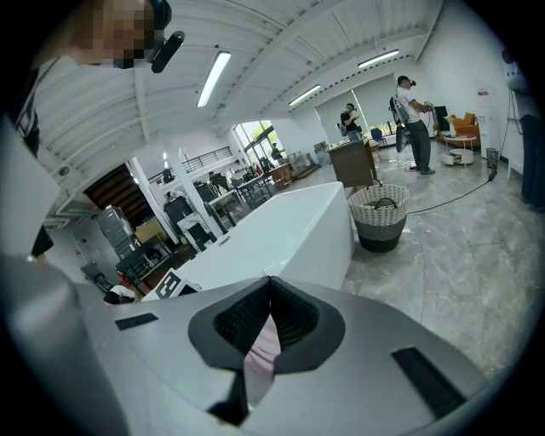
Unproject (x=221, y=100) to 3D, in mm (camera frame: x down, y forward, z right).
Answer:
(-2754, 2319, -1198)

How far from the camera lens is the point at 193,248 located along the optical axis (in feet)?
8.739

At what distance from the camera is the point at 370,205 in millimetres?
934

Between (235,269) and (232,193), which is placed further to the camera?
(232,193)

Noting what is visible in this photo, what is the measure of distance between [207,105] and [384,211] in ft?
12.234

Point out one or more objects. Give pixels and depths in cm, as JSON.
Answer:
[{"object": "wicker basket", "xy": [379, 216], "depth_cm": 66.5}]

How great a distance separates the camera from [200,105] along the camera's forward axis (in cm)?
173.9

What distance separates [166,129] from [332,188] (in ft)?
12.023

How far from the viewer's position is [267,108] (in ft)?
12.335

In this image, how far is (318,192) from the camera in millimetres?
991

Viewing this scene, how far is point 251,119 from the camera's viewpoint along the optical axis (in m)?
3.727

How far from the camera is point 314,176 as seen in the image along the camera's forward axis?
4.133m

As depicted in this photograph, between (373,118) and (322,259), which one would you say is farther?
(373,118)

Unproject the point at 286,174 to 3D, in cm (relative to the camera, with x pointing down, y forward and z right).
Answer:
(-146.0, 441.6, 49.6)

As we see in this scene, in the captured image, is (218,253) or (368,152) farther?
(368,152)

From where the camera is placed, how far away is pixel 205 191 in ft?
10.245

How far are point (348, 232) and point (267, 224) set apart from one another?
685 mm

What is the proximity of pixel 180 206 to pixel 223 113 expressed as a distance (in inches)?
101.73
